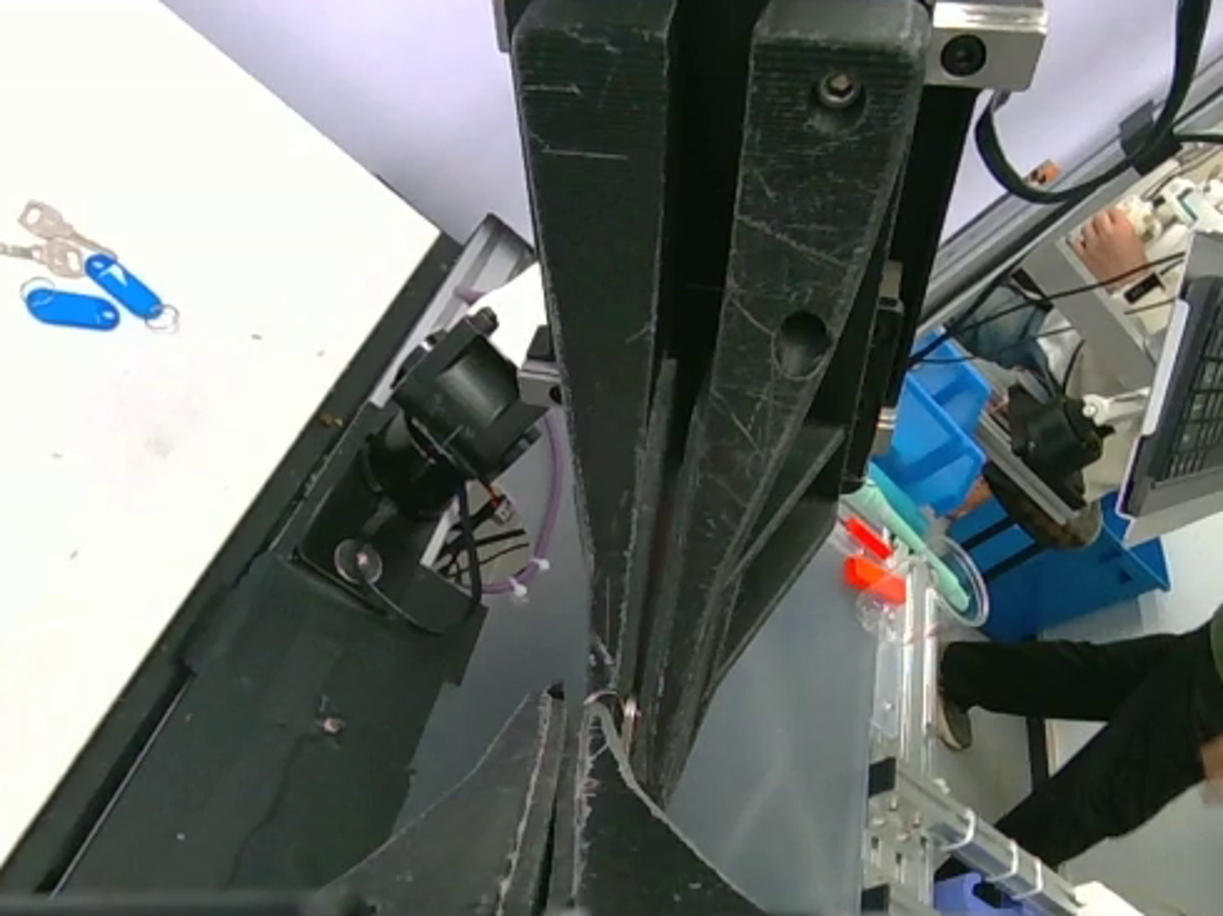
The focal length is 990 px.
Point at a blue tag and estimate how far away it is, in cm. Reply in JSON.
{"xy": [103, 270], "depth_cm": 57.1}
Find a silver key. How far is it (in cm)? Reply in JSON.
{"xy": [38, 218], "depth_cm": 55.9}
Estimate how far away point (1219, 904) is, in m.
2.005
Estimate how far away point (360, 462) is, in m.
0.611
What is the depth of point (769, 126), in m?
0.131
